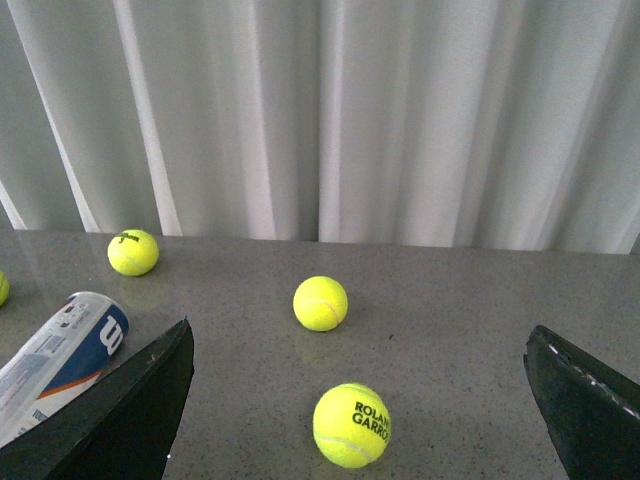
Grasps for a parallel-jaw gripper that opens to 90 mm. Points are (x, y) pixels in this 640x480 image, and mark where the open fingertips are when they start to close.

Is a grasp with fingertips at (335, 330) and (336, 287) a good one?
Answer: Yes

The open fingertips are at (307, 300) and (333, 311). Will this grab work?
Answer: No

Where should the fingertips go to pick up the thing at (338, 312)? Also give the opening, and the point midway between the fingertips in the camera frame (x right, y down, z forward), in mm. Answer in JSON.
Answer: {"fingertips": [[291, 294], [350, 318]], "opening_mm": 87, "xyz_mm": [-1, 77, 501]}

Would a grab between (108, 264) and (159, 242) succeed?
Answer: Yes

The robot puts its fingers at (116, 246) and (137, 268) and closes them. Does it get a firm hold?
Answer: Yes

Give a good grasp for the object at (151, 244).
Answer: [[101, 261], [165, 246]]

